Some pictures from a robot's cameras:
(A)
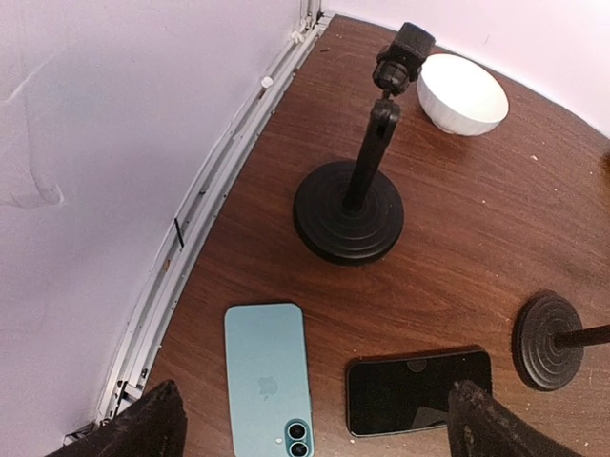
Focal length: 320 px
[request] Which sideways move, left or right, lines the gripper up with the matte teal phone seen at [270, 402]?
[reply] left
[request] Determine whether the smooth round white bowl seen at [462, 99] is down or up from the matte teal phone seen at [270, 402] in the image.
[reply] up
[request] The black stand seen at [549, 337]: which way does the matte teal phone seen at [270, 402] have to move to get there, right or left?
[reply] right
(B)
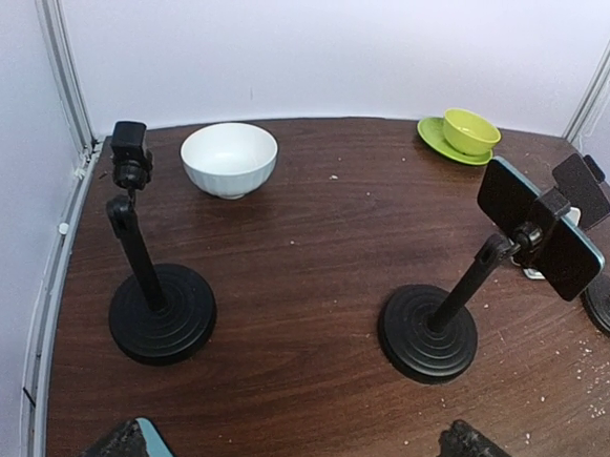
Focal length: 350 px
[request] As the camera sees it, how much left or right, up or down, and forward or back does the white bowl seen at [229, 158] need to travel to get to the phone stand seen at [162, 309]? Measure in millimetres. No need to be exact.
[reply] left 41 millimetres; down 187 millimetres; back 133 millimetres
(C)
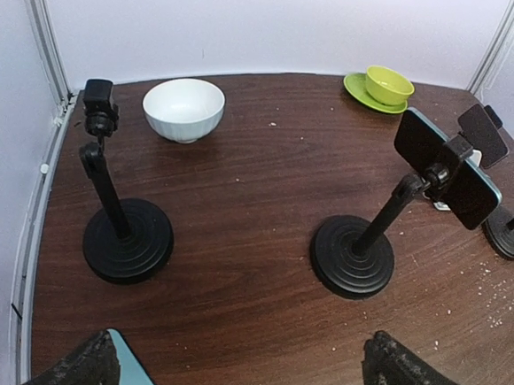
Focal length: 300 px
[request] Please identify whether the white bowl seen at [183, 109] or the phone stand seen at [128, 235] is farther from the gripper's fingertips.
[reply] the white bowl
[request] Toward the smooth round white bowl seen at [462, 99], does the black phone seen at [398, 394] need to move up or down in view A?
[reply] up
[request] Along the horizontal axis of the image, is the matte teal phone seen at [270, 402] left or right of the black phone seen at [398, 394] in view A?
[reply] left
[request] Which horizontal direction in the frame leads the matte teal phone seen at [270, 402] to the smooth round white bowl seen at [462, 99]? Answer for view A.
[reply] right
